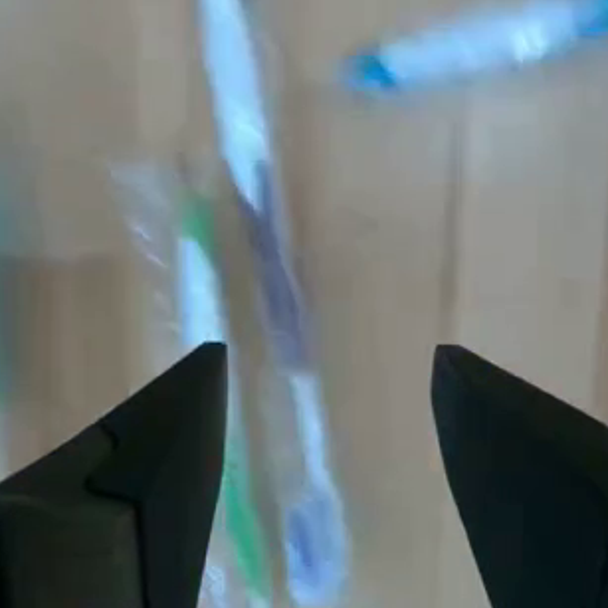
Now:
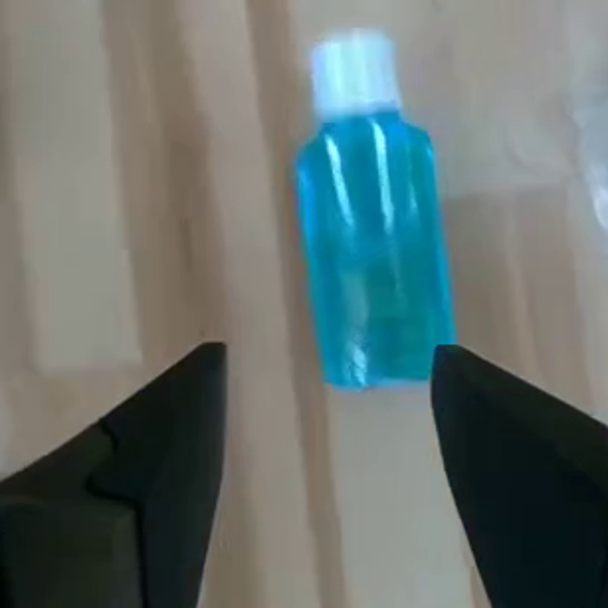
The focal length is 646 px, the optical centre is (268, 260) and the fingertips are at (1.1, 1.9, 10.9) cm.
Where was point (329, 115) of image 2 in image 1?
out of view
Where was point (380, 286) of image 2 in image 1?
out of view
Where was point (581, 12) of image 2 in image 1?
[154, 87]
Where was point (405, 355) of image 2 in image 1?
out of view
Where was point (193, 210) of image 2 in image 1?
out of view
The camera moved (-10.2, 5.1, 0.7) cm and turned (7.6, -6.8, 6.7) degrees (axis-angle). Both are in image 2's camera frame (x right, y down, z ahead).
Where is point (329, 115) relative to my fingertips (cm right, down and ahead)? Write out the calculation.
In image 1: out of view, so can't triangulate
Depth ≈ 16.2 cm
Right of the camera = (x − centre x) × depth ÷ focal length = (329 − 268) × 16.2 ÷ 646 = 1.5 cm
Down from the camera = (y − centre y) × depth ÷ focal length = (115 − 260) × 16.2 ÷ 646 = -3.6 cm
From the fingertips = (right, down, depth) − fingertips = (1.5, -3.6, 16.2) − (1.1, 1.9, 10.9) = (0.4, -5.5, 5.3) cm
Between the fingers? no
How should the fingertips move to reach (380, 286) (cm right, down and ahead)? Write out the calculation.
In image 1: out of view, so can't triangulate
Depth ≈ 16.3 cm
Right of the camera = (x − centre x) × depth ÷ focal length = (380 − 268) × 16.3 ÷ 646 = 2.8 cm
Down from the camera = (y − centre y) × depth ÷ focal length = (286 − 260) × 16.3 ÷ 646 = 0.7 cm
From the fingertips = (right, down, depth) − fingertips = (2.8, 0.7, 16.3) − (1.1, 1.9, 10.9) = (1.7, -1.2, 5.4) cm
Between the fingers? no
